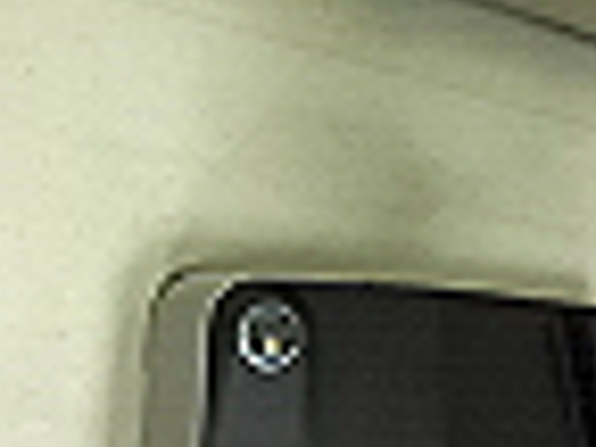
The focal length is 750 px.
**Kindly provide the distance between the point at x=401, y=62 and the point at x=475, y=103.
1: 62mm
2: 136mm
3: 29mm
4: 13mm**
2

**Kindly provide the distance between the point at x=517, y=260 and the point at x=583, y=418.
1: 365mm
2: 743mm**
1

**Kindly provide the distance between the point at x=426, y=219 and the point at x=326, y=293.
1: 213mm
2: 794mm
3: 411mm
4: 1534mm**
3

**the depth at the point at x=475, y=103?
1: 2308mm
2: 1127mm**
2

**Depth-wise, which is further back, the point at x=517, y=260 or the point at x=583, y=418?
1: the point at x=583, y=418
2: the point at x=517, y=260**
2

**The point at x=326, y=293 vs the point at x=401, y=62, which is nearer the lens?
1: the point at x=401, y=62
2: the point at x=326, y=293**
2

